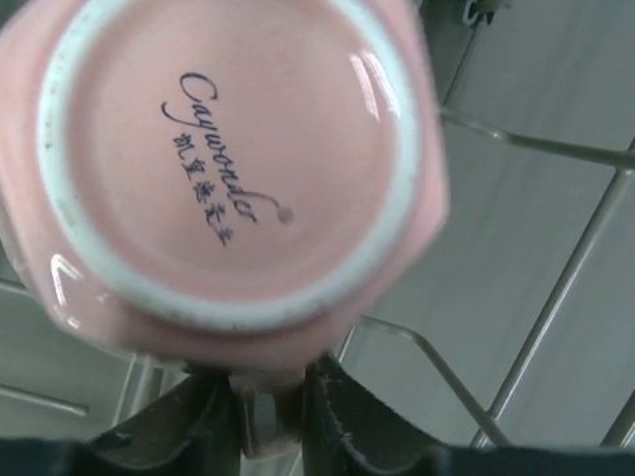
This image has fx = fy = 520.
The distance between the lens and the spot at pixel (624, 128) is 246 mm.
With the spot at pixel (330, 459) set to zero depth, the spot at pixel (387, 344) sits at 185 mm.
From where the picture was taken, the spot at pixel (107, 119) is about 80 mm away.
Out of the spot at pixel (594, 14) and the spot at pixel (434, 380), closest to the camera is the spot at pixel (594, 14).
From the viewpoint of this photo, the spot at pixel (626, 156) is 248 mm away.
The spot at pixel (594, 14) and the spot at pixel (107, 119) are 221 mm apart.
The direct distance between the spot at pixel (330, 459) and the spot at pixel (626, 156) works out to 235 mm.
